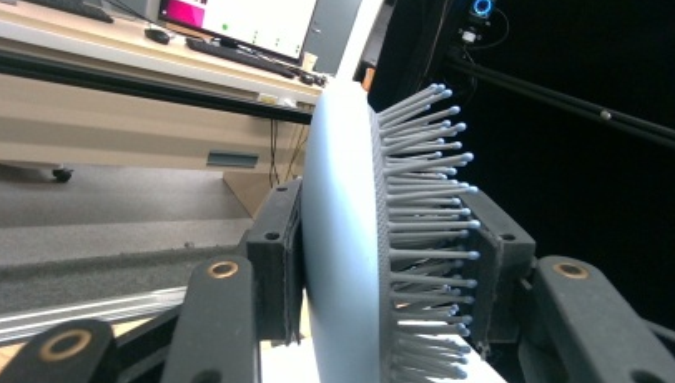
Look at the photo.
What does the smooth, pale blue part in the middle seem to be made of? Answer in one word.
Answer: Plastic
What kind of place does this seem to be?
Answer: An office or lab
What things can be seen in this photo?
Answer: A hairbrush, black gripper jaws, a desk, a monitor, a keyboard and a mouse.
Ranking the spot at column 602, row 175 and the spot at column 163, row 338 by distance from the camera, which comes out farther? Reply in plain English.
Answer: It's the spot at column 602, row 175.
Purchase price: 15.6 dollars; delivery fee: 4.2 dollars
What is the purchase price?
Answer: 15.6 dollars
